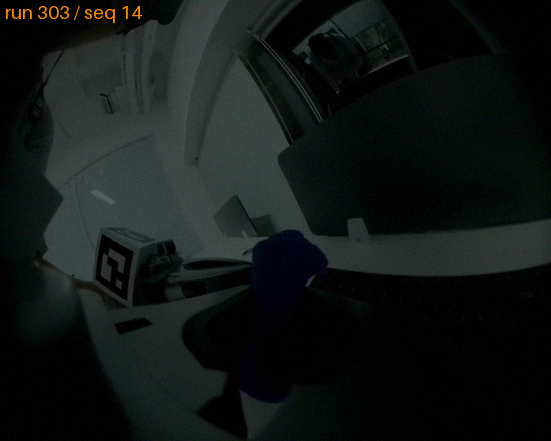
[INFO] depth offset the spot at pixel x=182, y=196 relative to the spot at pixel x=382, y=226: 108.5 cm.
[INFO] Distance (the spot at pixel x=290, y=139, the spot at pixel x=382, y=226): 47.2 cm.
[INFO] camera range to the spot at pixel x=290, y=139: 48.8 cm.
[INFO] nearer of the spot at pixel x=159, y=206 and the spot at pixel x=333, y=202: The spot at pixel x=333, y=202.
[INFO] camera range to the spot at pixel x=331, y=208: 27.3 cm.
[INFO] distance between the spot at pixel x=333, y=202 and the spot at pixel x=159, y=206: 167.4 cm.
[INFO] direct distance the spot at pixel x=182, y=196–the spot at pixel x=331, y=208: 160.5 cm.
